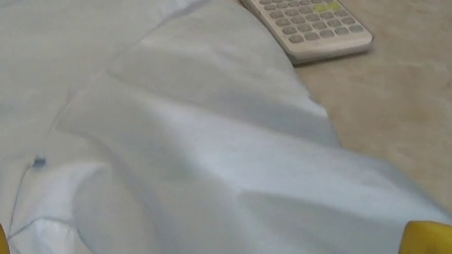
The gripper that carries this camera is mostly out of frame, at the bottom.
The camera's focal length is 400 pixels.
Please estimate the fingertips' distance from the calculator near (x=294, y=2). roughly 29.0 cm
